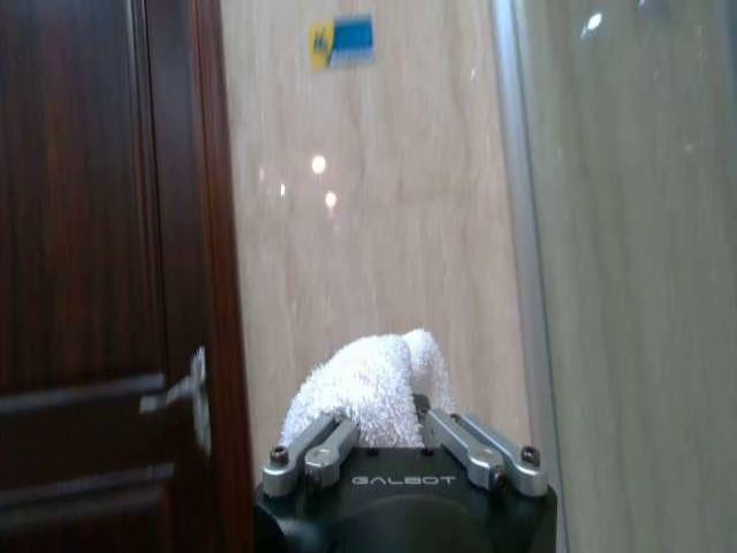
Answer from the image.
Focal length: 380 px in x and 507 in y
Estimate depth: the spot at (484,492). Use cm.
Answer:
12.8
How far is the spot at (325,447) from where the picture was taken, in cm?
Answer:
14.0
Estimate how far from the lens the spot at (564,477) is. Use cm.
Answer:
67.4
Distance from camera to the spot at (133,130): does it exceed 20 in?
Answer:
yes
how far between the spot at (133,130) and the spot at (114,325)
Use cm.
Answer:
30.5
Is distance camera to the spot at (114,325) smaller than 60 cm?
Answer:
no
